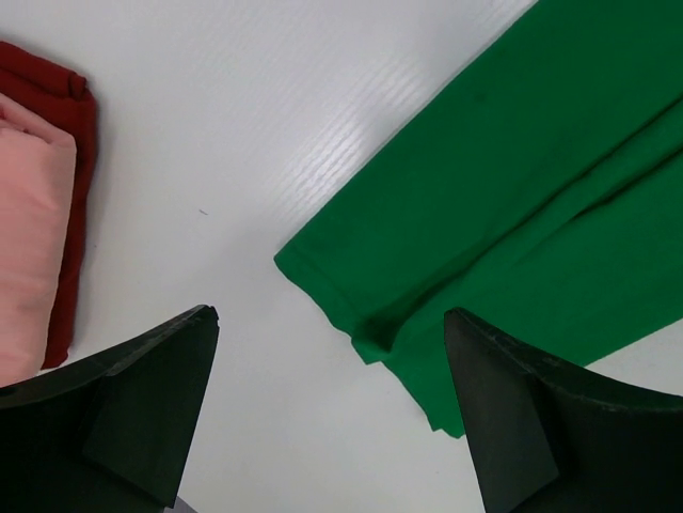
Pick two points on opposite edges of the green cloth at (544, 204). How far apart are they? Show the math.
Real span ≈ 20.5 cm
Edge pixels: (441, 92), (659, 327)
Span in pixels = √((659 − 441)² + (327 − 92)²) = 321 px
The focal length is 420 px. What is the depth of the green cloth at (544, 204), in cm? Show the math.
Distance = focal length × real span ÷ span in pixels = 420 × 20.5 ÷ 321 = 26.8 cm
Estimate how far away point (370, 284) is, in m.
0.299
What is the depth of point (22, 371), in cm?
32.7
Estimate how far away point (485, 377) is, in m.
0.104
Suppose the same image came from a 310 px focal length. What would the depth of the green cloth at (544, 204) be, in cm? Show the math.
Distance = focal length × real span ÷ span in pixels = 310 × 20.5 ÷ 321 = 19.8 cm
